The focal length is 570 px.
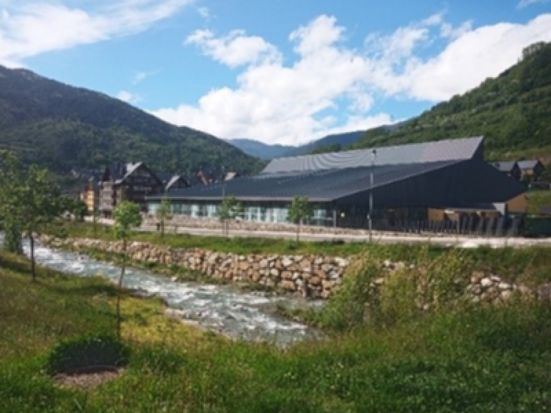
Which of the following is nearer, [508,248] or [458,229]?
[508,248]

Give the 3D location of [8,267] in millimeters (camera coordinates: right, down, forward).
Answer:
(-13374, 3039, 28594)

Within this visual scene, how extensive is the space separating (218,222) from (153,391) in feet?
174

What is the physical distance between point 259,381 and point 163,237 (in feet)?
138

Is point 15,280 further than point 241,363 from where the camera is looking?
Yes

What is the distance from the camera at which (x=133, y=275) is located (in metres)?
38.6

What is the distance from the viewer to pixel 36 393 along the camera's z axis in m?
7.22

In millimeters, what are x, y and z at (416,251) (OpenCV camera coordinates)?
(6979, 2239, 28328)

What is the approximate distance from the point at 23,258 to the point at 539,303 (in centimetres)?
3102

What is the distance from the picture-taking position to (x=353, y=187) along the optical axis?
1957 inches

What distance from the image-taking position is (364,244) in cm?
3291

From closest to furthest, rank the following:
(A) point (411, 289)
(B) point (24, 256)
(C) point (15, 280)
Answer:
1. (A) point (411, 289)
2. (C) point (15, 280)
3. (B) point (24, 256)

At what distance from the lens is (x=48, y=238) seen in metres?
60.2

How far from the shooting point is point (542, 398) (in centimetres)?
761

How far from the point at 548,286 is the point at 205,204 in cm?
5239

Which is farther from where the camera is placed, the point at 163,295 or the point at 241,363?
the point at 163,295

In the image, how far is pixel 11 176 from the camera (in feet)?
99.8

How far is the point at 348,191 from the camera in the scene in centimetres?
4803

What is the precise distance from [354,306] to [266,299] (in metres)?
12.9

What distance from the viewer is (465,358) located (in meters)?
9.56

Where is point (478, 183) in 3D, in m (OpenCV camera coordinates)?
(20.28, -2.31, 57.09)

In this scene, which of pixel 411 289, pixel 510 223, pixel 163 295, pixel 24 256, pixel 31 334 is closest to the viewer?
pixel 31 334

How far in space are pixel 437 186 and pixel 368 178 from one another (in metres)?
6.42
